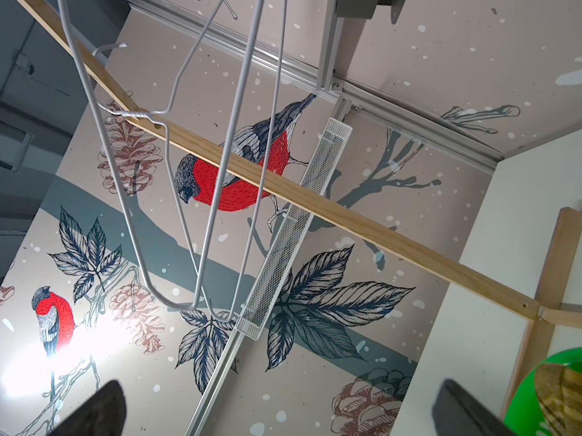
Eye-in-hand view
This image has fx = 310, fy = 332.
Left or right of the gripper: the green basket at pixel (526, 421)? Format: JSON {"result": "right"}
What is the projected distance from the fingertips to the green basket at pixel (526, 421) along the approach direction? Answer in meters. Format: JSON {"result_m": 0.101}
